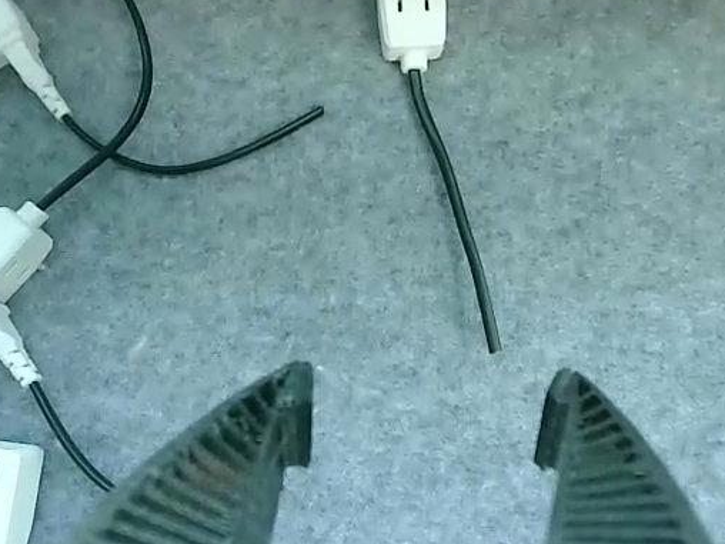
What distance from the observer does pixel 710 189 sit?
0.299 m

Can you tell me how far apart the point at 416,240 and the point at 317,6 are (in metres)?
0.124

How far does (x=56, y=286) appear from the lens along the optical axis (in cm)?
29.1

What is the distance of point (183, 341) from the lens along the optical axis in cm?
28.9

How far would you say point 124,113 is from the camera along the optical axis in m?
0.303

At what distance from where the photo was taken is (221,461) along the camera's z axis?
0.325 ft

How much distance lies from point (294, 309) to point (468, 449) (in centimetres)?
9.9

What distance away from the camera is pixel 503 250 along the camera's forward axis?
0.295 metres

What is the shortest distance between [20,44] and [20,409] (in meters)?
0.160

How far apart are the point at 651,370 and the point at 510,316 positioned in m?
0.067

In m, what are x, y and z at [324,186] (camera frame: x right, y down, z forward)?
(-0.018, -0.040, 0.299)

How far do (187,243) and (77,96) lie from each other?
0.291 ft

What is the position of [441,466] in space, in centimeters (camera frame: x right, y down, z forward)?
(3.5, 8.5, 28.3)

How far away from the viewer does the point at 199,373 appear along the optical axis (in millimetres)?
287

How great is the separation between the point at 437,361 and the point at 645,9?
19.8 cm

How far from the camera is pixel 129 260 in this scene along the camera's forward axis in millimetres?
293

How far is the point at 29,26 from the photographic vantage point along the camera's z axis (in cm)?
29.4

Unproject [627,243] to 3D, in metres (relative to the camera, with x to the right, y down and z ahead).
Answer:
(0.122, -0.013, 0.296)
